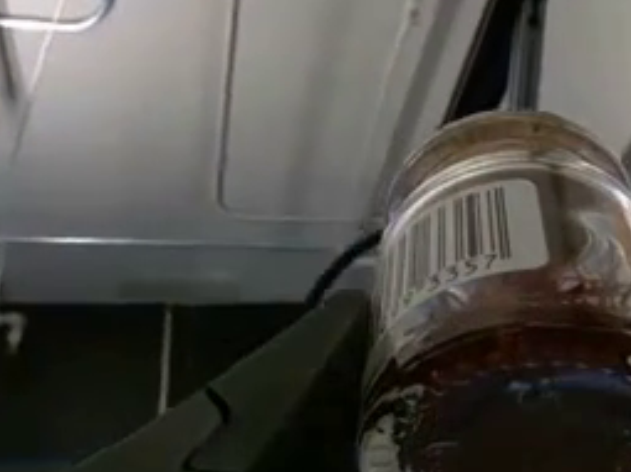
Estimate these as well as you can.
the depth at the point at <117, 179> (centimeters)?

Its depth is about 296.9 centimeters.

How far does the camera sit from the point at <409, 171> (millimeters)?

About 122 millimeters from the camera.

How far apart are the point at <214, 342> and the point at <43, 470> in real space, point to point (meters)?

I'd say 0.805 meters.

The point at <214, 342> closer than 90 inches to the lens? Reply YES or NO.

NO

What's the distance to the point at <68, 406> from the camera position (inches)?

About 135.2 inches.

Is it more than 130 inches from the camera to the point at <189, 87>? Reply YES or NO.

NO

